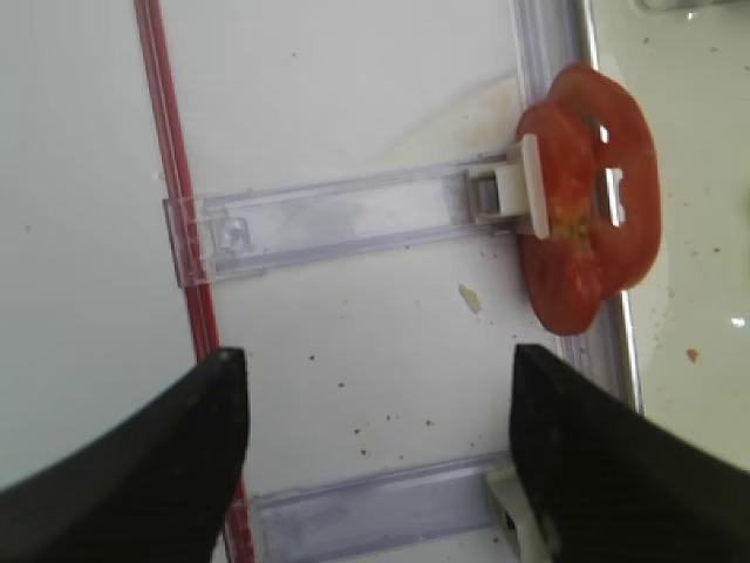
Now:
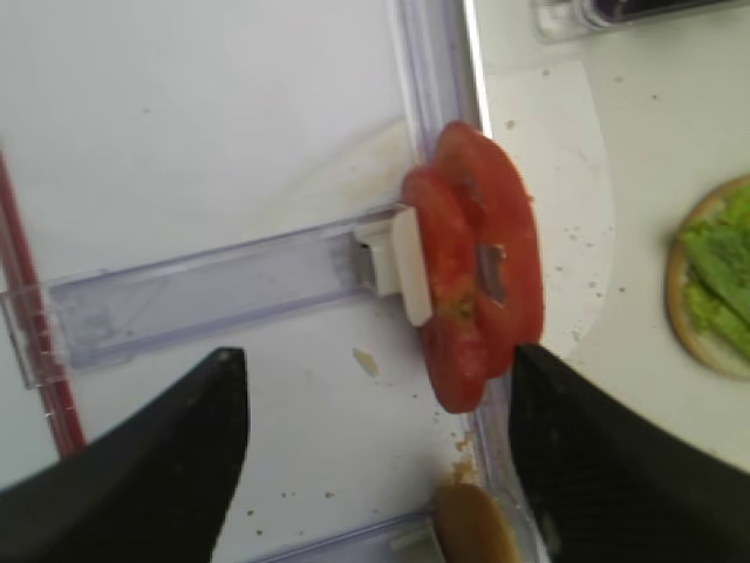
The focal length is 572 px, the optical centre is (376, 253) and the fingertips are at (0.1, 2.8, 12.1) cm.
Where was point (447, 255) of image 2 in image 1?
[570, 174]
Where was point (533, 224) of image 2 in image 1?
[652, 148]
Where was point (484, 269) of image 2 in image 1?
[601, 193]
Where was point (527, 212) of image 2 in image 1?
[648, 134]
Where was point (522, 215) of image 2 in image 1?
[642, 136]
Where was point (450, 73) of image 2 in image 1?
[560, 33]
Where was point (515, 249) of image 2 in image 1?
[634, 170]
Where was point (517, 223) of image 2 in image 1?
[637, 145]
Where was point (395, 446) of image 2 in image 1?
[493, 383]
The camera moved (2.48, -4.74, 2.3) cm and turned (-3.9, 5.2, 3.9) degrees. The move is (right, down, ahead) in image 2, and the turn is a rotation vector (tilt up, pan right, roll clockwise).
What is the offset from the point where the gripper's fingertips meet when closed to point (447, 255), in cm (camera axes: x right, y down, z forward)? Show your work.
Match in image 1: (570, 174)
Lens distortion: small
Without the rotation = (570, 174) rotated by (3.9, -5.2, -3.9) degrees = (509, 125)
Parallax in y = 125 - 255 = -130 px
Pixels from centre = 125 - 253 = -128 px
Depth = (focal length * move down - pixels from centre * move ahead) / parallax = (572 * (-4.74) - (-128) * 2.3) / (-130) = (-2711.28 - (-294.4)) / (-130) = -2416.88 / (-130) = 18.6 cm
Right of the camera = (x - centre x) * depth / focal length = (447 - 376) * 18.6 / 572 = 2.3 cm
Down from the camera = (y - centre y) * depth / focal length = (255 - 253) * 18.6 / 572 = 0.1 cm
From the fingertips = (right, down, depth) - fingertips = (2.3, 0.1, 18.6) - (0.1, 2.8, 12.1) = (2.2, -2.7, 6.5) cm
Between the fingers? no
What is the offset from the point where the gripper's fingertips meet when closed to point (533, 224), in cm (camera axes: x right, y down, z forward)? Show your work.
Match in image 1: (652, 148)
Lens distortion: small
Without the rotation = (652, 148) rotated by (3.9, -5.2, -3.9) degrees = (586, 95)
Parallax in y = 95 - 224 = -129 px
Pixels from centre = 95 - 253 = -158 px
Depth = (focal length * move down - pixels from centre * move ahead) / parallax = (572 * (-4.74) - (-158) * 2.3) / (-129) = (-2711.28 - (-363.4)) / (-129) = -2347.88 / (-129) = 18.2 cm
Right of the camera = (x - centre x) * depth / focal length = (533 - 376) * 18.2 / 572 = 5.0 cm
Down from the camera = (y - centre y) * depth / focal length = (224 - 253) * 18.2 / 572 = -0.9 cm
From the fingertips = (right, down, depth) - fingertips = (5.0, -0.9, 18.2) - (0.1, 2.8, 12.1) = (4.9, -3.7, 6.1) cm
Between the fingers? no
